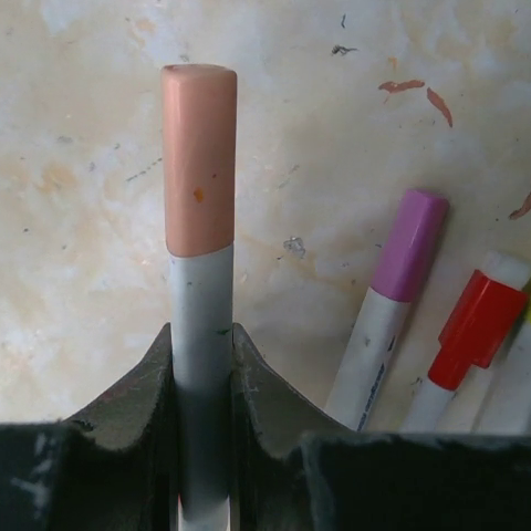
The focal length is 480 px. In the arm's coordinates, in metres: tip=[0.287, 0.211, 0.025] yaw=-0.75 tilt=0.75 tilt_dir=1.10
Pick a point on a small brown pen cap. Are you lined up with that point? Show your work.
Small brown pen cap: at (198, 85)
Spot straight below the gripper: (216, 324)
Gap right in the image ≈ 0.015 m (measured parallel to the ground, though from here the point appears left of the landing spot)
Gap up in the image ≈ 0.060 m
Image right, in the arm's axes = (cos(yaw), sin(yaw)) = (cos(-0.75), sin(-0.75)) = (0.732, -0.682)
Image up, in the arm's axes = (-sin(yaw), cos(yaw)) = (0.682, 0.732)
Move = gap right × image right + gap up × image up = 0.015 × (0.732, -0.682) + 0.060 × (0.682, 0.732) = (0.052, 0.034) m
New position = tip + move = (0.287, 0.211) + (0.052, 0.034) = (0.339, 0.245) m
Length of the move = √(0.052² + 0.034²) = 0.062 m
Lined up (within 0.02 m)? 0.062 ≥ 0.02, so no
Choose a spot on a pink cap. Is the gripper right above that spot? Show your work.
Pink cap: at (407, 249)
Spot straight below the gripper: (216, 324)
Gap right in the image ≈ 0.056 m
Gap up in the image ≈ 0.029 m
Image right, in the arm's axes = (cos(yaw), sin(yaw)) = (cos(-0.75), sin(-0.75)) = (0.732, -0.682)
Image up, in the arm's axes = (-sin(yaw), cos(yaw)) = (0.682, 0.732)
Move = gap right × image right + gap up × image up = 0.056 × (0.732, -0.682) + 0.029 × (0.682, 0.732) = (0.061, -0.017) m
New position = tip + move = (0.287, 0.211) + (0.061, -0.017) = (0.348, 0.194) m
Length of the move = √(0.061² + (-0.017)²) = 0.063 m
Lined up (within 0.02 m)? 0.063 ≥ 0.02, so no
